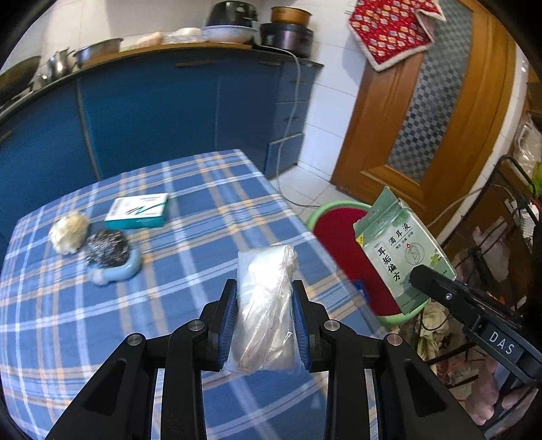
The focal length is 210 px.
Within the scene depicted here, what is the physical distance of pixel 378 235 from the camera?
157 mm

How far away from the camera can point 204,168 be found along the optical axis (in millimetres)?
351

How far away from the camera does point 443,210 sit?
3.073 feet

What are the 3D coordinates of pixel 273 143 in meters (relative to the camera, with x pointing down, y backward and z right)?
(-0.490, -1.093, 0.039)

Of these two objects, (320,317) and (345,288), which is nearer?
(320,317)

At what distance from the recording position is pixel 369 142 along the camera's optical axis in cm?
102.4

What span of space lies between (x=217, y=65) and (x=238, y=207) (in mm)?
596

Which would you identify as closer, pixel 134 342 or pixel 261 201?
pixel 134 342

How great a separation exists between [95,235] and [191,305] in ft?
0.47

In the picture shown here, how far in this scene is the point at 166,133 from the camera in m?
0.56

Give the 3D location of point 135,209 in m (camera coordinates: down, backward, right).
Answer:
(-0.030, -0.239, -0.175)

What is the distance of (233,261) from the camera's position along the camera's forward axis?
0.754 feet

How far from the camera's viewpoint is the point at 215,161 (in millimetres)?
371

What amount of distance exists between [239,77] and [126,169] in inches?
20.85

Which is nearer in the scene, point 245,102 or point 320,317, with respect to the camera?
point 320,317

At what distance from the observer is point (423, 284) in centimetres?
11.4

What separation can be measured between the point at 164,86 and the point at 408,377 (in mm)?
710

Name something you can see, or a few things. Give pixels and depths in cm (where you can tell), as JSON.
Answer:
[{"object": "bin", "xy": [349, 244], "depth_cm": 44.7}, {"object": "crumpled clear plastic bag", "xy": [266, 305]}, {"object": "blue holder", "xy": [120, 272], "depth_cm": 18.3}, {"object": "white crumpled wad", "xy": [69, 232]}, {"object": "carton", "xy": [401, 257], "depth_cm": 13.8}, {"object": "wire rack", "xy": [501, 237]}]
